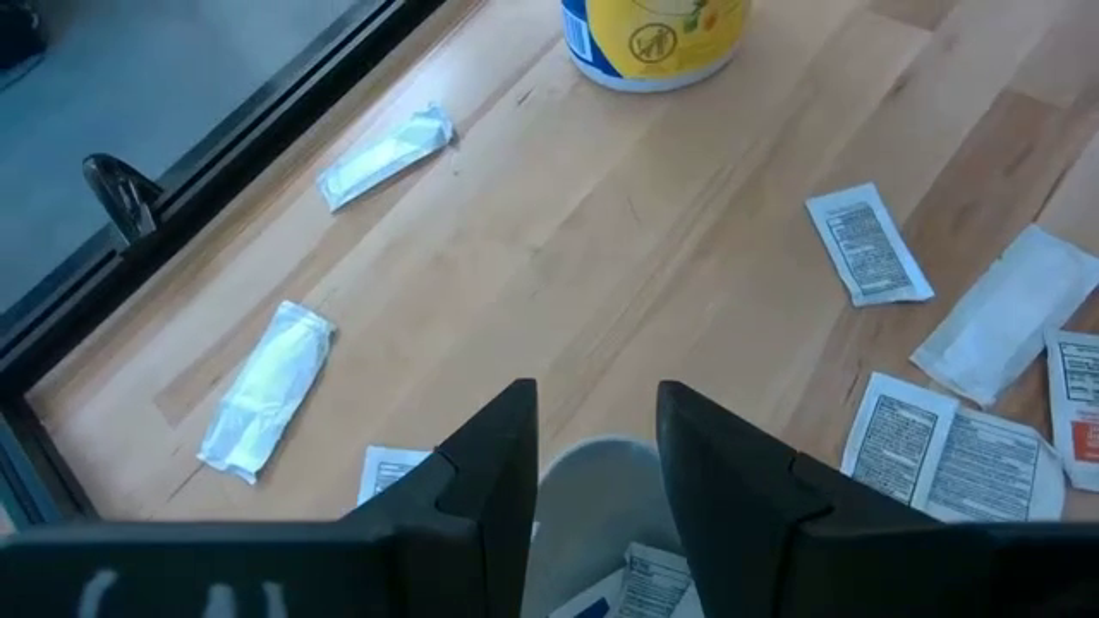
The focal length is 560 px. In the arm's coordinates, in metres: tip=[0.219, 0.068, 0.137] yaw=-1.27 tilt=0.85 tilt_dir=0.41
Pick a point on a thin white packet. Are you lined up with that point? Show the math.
Thin white packet: pixel (268, 388)
Where the gripper would land if lowered straight down: (616, 489)
Error right in the image: about -0.175 m
Error up in the image: about 0.065 m
Image right, in the arm's axes = (cos(yaw), sin(yaw)) = (cos(-1.27), sin(-1.27)) = (0.296, -0.955)
Image up, in the arm's axes = (-sin(yaw), cos(yaw)) = (0.955, 0.296)
Move = error right * image right + error up * image up = -0.175 * (0.296, -0.955) + 0.065 * (0.955, 0.296) = (0.010, 0.186) m
Goal = tip + move = (0.219, 0.068) + (0.010, 0.186) = (0.229, 0.254) m
Length of the move = sqrt(0.010^2 + 0.186^2) = 0.186 m
Lined up (within 0.02 m)? 0.186 >= 0.02, so no
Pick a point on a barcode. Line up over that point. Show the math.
Barcode: pixel (577, 40)
Where the gripper would land if lowered straight down: (616, 489)
Error right in the image: about -0.009 m
Error up in the image: about 0.242 m
Image right, in the arm's axes = (cos(yaw), sin(yaw)) = (cos(-1.27), sin(-1.27)) = (0.296, -0.955)
Image up, in the arm's axes = (-sin(yaw), cos(yaw)) = (0.955, 0.296)
Move = error right * image right + error up * image up = -0.009 * (0.296, -0.955) + 0.242 * (0.955, 0.296) = (0.228, 0.080) m
Goal = tip + move = (0.219, 0.068) + (0.228, 0.080) = (0.447, 0.148) m
Length of the move = sqrt(0.228^2 + 0.080^2) = 0.242 m
Already lined up (within 0.02 m)? 0.242 >= 0.02, so no
